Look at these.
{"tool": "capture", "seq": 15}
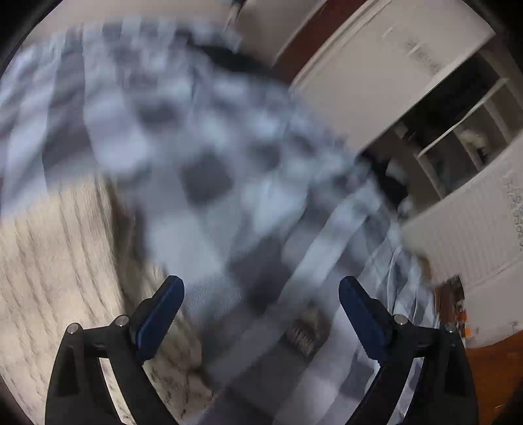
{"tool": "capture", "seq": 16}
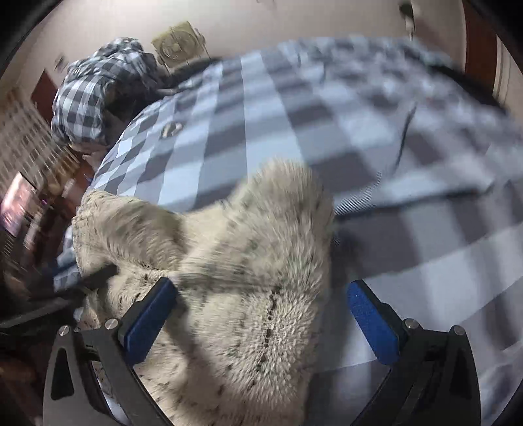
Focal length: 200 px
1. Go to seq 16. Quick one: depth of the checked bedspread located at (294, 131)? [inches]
10.1 inches
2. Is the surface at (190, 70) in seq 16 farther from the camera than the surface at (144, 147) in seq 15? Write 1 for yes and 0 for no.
1
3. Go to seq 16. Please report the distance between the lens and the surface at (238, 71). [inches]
19.8 inches
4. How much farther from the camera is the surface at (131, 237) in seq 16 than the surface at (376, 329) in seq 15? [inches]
2.3 inches
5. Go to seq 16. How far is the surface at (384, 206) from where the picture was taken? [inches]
6.6 inches
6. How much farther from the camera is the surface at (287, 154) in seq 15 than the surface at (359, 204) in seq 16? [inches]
7.6 inches
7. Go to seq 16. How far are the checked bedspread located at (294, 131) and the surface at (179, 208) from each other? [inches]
7.4 inches
